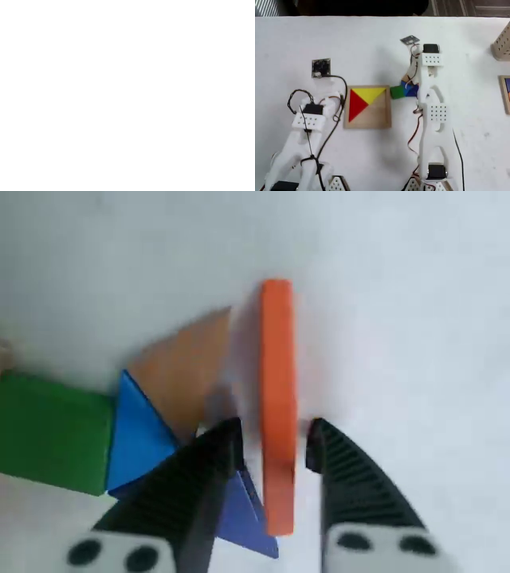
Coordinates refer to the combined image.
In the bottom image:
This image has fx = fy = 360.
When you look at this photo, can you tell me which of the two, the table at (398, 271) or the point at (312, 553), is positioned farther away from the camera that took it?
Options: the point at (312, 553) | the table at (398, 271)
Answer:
the point at (312, 553)
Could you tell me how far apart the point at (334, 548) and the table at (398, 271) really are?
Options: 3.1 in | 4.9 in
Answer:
3.1 in
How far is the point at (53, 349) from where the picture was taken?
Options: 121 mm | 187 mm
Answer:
121 mm
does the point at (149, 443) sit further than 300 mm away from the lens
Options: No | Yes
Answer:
No
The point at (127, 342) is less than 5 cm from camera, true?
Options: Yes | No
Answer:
No
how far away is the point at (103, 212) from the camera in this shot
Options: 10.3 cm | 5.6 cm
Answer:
10.3 cm
